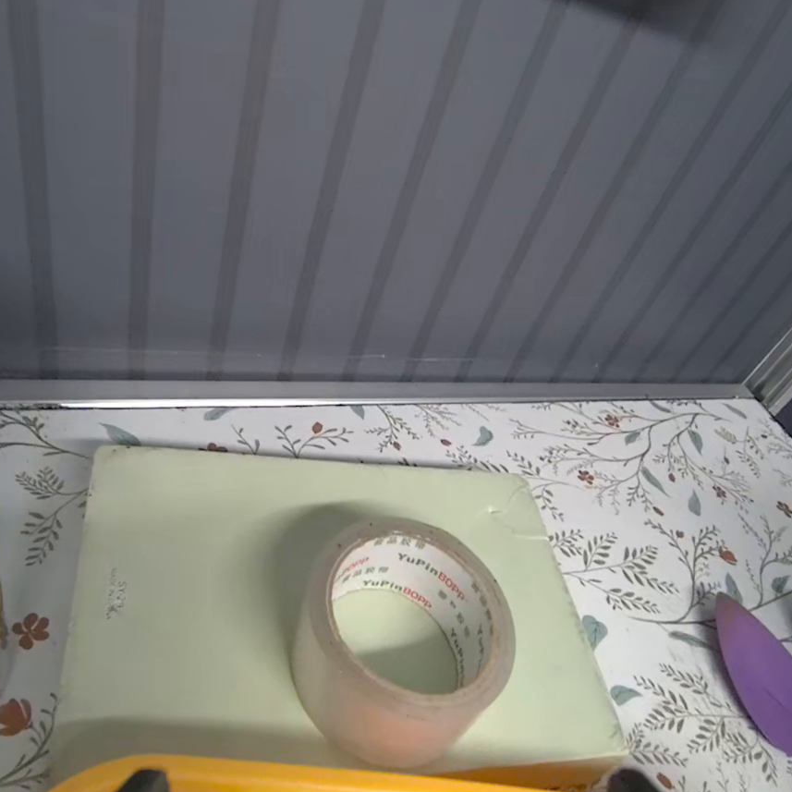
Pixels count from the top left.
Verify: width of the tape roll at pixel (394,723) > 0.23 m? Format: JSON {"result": false}
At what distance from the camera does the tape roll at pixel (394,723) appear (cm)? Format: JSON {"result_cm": 25.2}
